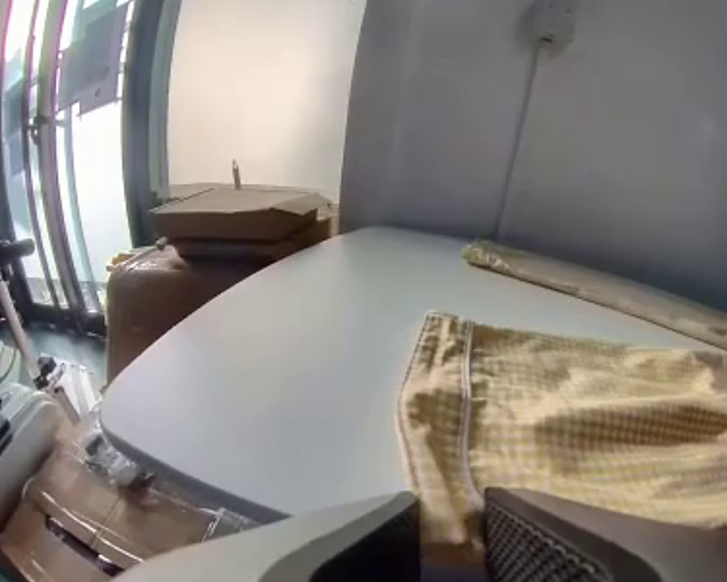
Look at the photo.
Tell me the distance from the camera to the hem seen at 441,423.

12.5 centimeters

So is pixel 662,299 further from the camera than 30 centimeters, would you say?

yes

If you measured from the camera, would pixel 322,447 or pixel 677,138 be closer?

pixel 322,447

Verify: pixel 437,260 has smaller depth from the camera than pixel 477,416.

no

Depth of pixel 446,480 from the viewer?

10.3 centimeters

